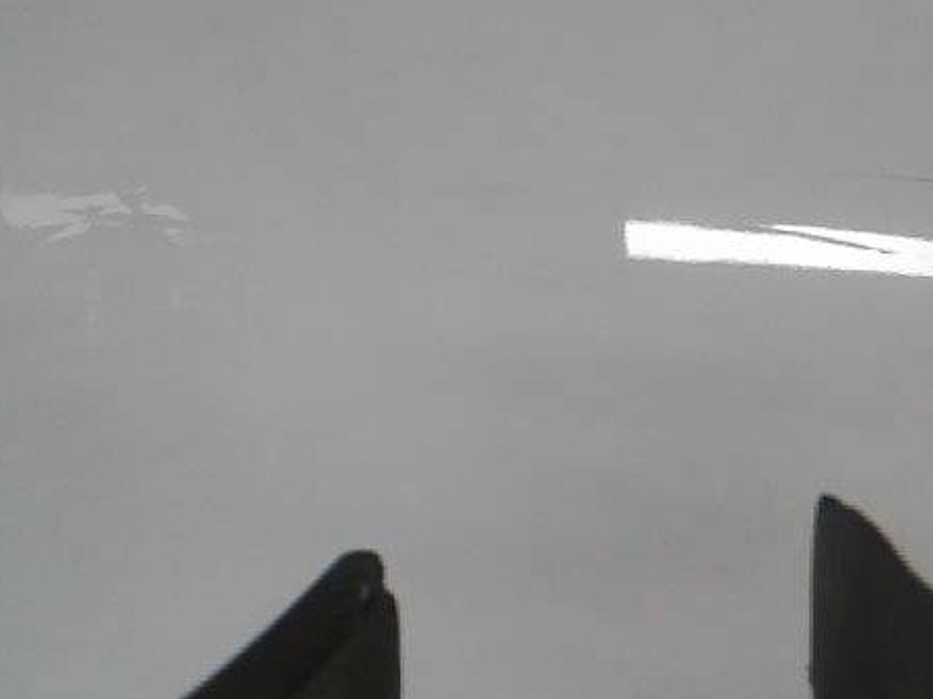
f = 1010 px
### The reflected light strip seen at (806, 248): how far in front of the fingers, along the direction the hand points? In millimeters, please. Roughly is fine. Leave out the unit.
280

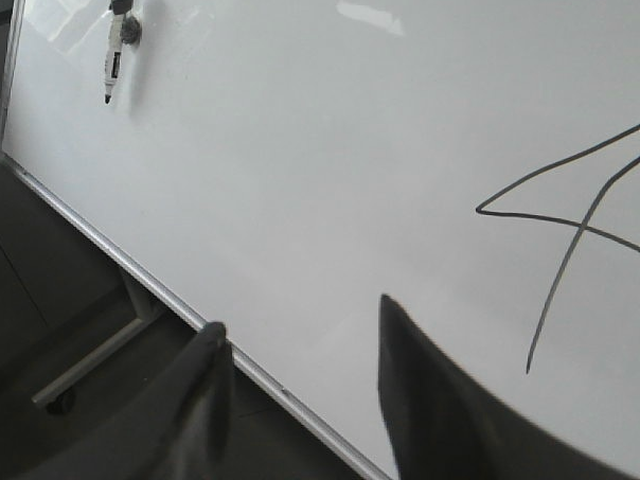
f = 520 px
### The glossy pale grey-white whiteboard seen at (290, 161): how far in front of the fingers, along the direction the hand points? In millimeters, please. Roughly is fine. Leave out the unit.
350

